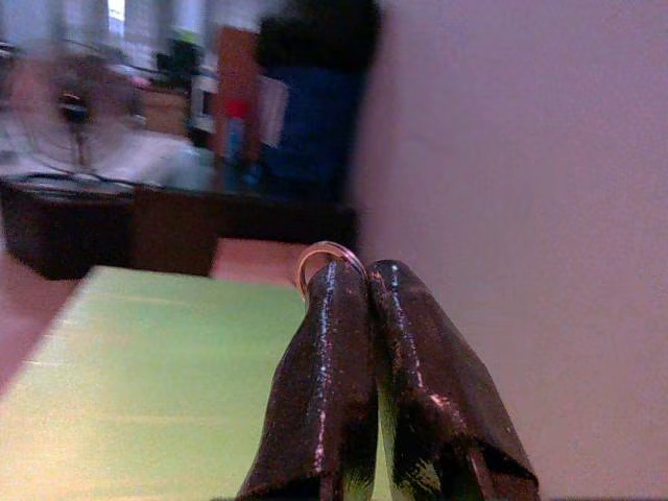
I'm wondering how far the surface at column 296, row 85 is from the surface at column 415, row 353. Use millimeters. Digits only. 1061
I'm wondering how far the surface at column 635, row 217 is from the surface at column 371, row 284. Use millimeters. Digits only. 316
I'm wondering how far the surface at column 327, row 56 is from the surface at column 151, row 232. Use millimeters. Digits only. 567
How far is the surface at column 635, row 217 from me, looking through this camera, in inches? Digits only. 12.4
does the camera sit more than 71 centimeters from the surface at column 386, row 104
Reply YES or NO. YES.
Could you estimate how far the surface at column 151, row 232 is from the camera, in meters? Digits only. 0.929
